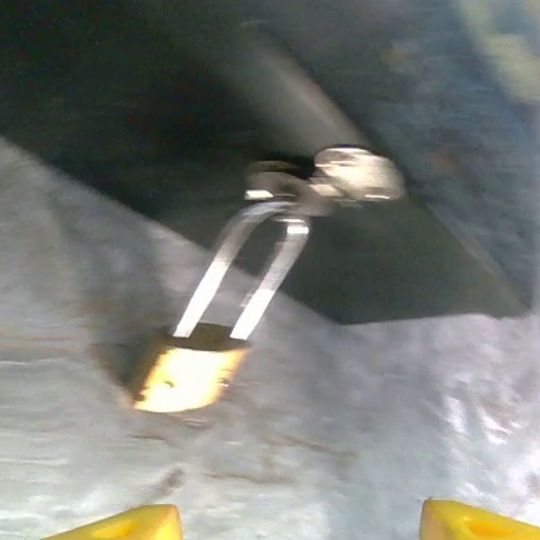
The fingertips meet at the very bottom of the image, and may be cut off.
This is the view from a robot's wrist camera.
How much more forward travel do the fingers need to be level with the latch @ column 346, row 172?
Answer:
5.9 centimeters
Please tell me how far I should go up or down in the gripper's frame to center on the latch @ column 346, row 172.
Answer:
up by 5.0 centimeters
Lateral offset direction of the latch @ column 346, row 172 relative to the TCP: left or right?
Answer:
right
